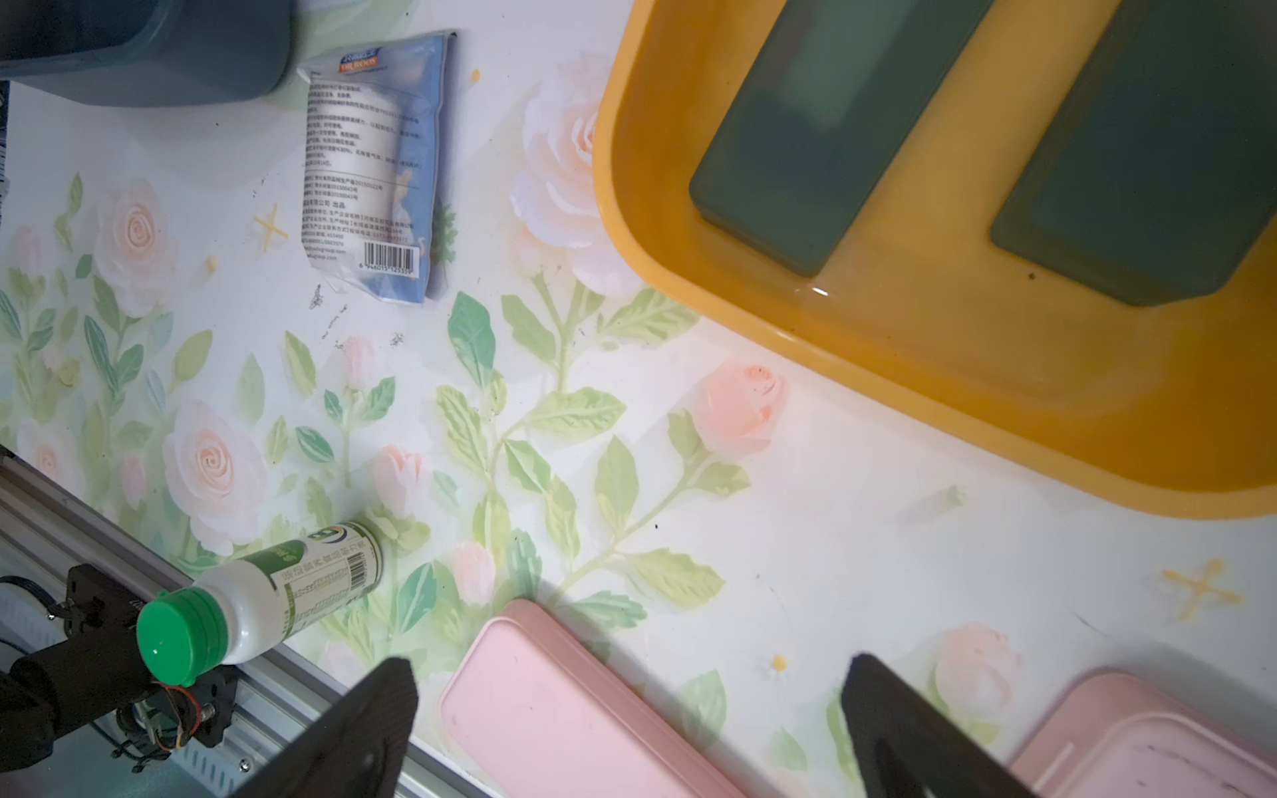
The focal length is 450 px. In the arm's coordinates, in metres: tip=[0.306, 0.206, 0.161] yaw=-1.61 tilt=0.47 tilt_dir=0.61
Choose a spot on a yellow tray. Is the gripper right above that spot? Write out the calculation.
Yellow tray: at (1128, 400)
Spot straight below the gripper: (711, 491)
Offset right in the image ≈ 0.165 m
Offset up in the image ≈ 0.051 m
Image right, in the arm's axes = (cos(yaw), sin(yaw)) = (cos(-1.61), sin(-1.61)) = (-0.039, -0.999)
Image up, in the arm's axes = (-sin(yaw), cos(yaw)) = (0.999, -0.039)
Move = offset right × image right + offset up × image up = 0.165 × (-0.039, -0.999) + 0.051 × (0.999, -0.039) = (0.045, -0.167) m
Goal = tip + move = (0.306, 0.206) + (0.045, -0.167) = (0.351, 0.039) m
Distance to move = √(0.045² + (-0.167)²) = 0.173 m
Lined up (within 0.02 m)? 0.173 ≥ 0.02, so no
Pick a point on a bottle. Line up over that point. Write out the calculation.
Bottle: at (255, 600)
Spot straight below the gripper: (711, 491)
Offset right in the image ≈ -0.222 m
Offset up in the image ≈ -0.052 m
Image right, in the arm's axes = (cos(yaw), sin(yaw)) = (cos(-1.61), sin(-1.61)) = (-0.039, -0.999)
Image up, in the arm's axes = (-sin(yaw), cos(yaw)) = (0.999, -0.039)
Move = offset right × image right + offset up × image up = -0.222 × (-0.039, -0.999) + (-0.052) × (0.999, -0.039) = (-0.043, 0.224) m
Goal = tip + move = (0.306, 0.206) + (-0.043, 0.224) = (0.263, 0.430) m
Distance to move = √((-0.043)² + 0.224²) = 0.228 m
Already lined up (within 0.02 m)? 0.228 ≥ 0.02, so no
